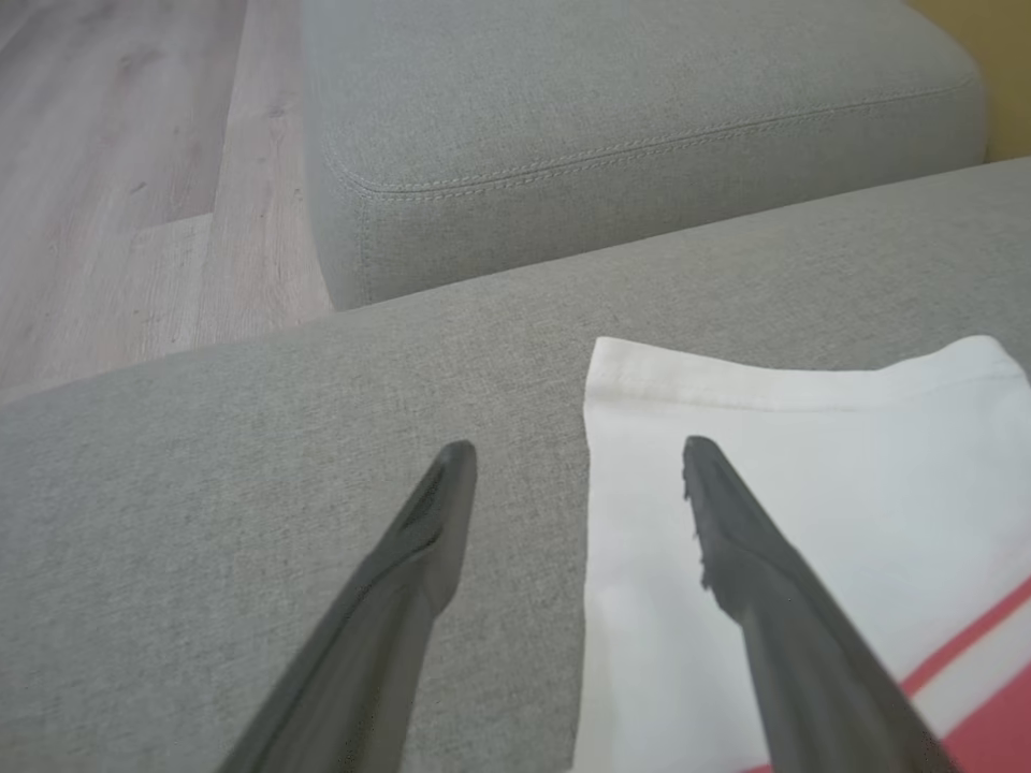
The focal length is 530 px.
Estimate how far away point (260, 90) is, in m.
1.126
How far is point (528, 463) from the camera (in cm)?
16.1
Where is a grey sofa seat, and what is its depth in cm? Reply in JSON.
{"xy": [541, 130], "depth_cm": 33.6}
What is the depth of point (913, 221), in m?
0.234
